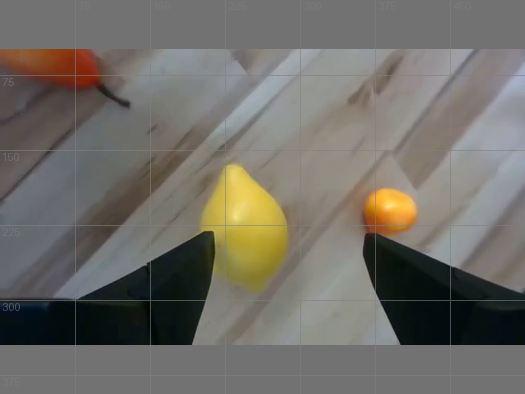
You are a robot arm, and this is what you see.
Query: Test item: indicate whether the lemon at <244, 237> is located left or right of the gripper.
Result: Left
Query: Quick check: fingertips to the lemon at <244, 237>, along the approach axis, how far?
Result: 0.4 in
